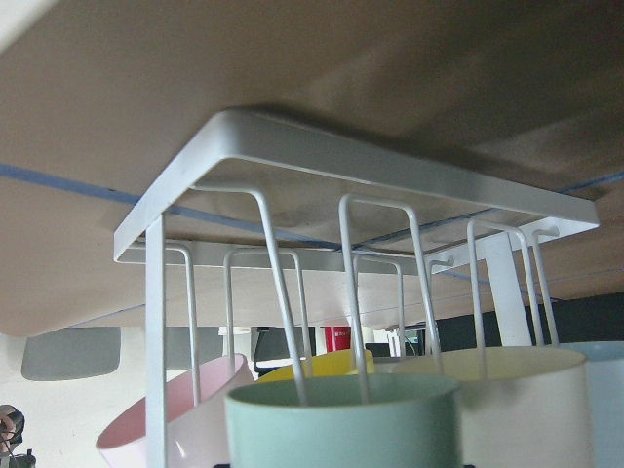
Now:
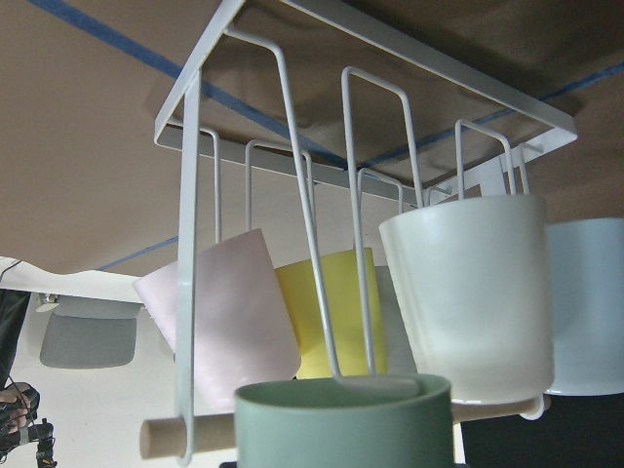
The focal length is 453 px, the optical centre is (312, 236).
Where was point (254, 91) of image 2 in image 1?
[231, 207]
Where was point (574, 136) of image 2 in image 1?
[595, 225]
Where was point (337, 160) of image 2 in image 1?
[330, 244]
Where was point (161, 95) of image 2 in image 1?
[117, 216]
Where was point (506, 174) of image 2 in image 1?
[518, 252]
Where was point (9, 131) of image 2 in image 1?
out of view
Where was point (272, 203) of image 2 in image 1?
[256, 275]
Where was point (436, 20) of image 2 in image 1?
[451, 144]
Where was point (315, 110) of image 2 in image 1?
[303, 215]
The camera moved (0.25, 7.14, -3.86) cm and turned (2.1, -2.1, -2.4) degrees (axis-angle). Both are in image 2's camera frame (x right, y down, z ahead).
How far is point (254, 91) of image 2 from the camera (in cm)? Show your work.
Same point in image 1: (231, 207)
Lens distortion: small
Without the rotation = (231, 207) rotated by (-2.1, 2.1, 2.4) degrees = (249, 221)
Shift in y = 221 - 91 = 130 px
Pixels from centre = 221 - 236 = -15 px
Depth = (focal length × move down - pixels from centre × move ahead) / shift = (453 × 7.14 - (-15) × (-3.86)) / 130 = (3234.42 - 57.9) / 130 = 3176.52 / 130 = 24.4 cm
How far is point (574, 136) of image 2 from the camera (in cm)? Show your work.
Same point in image 1: (595, 225)
Lens distortion: small
Without the rotation = (595, 225) rotated by (-2.1, 2.1, 2.4) degrees = (619, 254)
Shift in y = 254 - 136 = 118 px
Pixels from centre = 254 - 236 = 18 px
Depth = (focal length × move down - pixels from centre × move ahead) / shift = (453 × 7.14 - 18 × (-3.86)) / 118 = (3234.42 - (-69.48)) / 118 = 3303.9 / 118 = 28.0 cm
